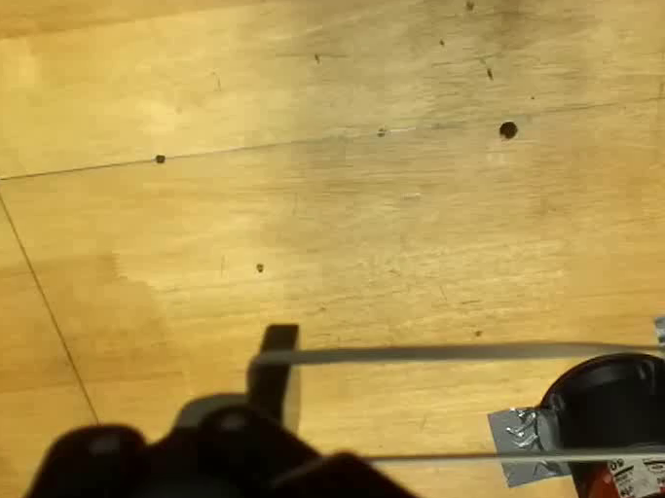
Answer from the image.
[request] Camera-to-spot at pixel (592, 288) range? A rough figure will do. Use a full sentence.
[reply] The spot at pixel (592, 288) is at a depth of 0.43 m.
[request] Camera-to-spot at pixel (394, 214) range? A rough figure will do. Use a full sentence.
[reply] The spot at pixel (394, 214) is at a depth of 0.42 m.
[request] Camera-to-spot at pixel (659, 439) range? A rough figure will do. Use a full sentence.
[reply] The spot at pixel (659, 439) is at a depth of 0.40 m.
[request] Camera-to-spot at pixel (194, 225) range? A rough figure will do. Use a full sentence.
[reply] The spot at pixel (194, 225) is at a depth of 0.43 m.
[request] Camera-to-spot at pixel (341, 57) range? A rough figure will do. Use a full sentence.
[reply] The spot at pixel (341, 57) is at a depth of 0.37 m.
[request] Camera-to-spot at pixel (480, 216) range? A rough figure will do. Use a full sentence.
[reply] The spot at pixel (480, 216) is at a depth of 0.41 m.
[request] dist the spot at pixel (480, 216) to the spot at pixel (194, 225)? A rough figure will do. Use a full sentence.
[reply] Measured point to point, the spot at pixel (480, 216) and the spot at pixel (194, 225) are 0.17 m apart.
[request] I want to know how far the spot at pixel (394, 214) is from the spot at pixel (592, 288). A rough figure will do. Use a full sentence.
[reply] Measured point to point, the spot at pixel (394, 214) and the spot at pixel (592, 288) are 0.13 m apart.
